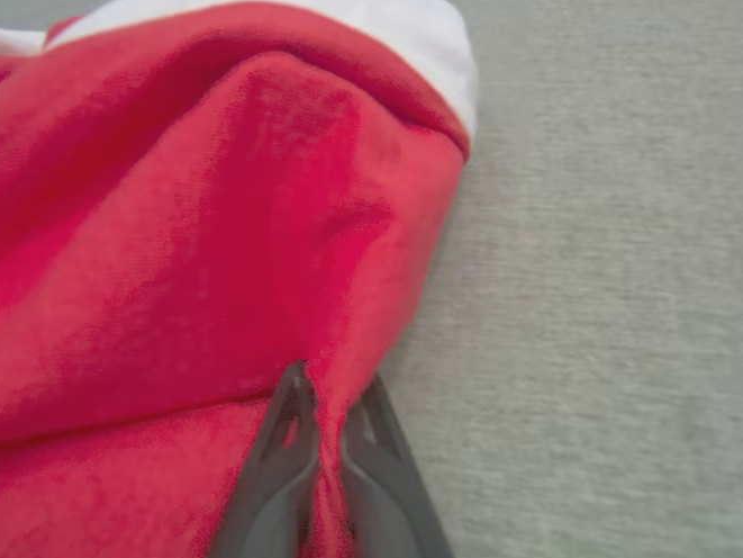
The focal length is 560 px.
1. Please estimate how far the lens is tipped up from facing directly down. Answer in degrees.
38°
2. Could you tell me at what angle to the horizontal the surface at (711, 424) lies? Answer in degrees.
0°
